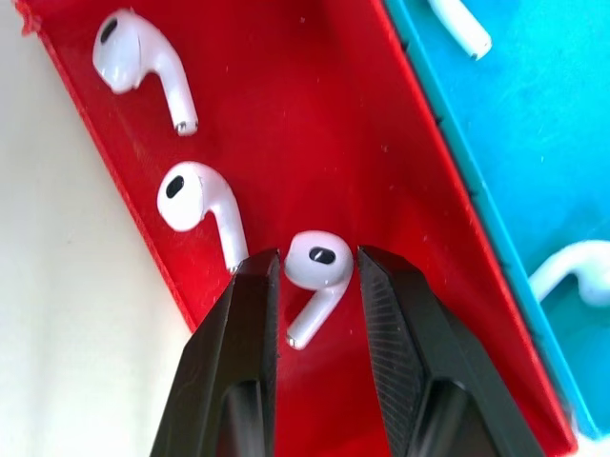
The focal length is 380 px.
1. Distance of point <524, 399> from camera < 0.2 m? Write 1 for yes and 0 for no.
1
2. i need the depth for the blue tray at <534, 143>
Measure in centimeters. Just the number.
10.7
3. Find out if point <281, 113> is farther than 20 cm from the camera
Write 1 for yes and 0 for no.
0
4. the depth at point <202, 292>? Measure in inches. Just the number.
4.4
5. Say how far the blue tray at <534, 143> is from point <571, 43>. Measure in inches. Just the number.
1.2
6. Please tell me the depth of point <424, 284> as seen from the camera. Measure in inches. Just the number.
2.9
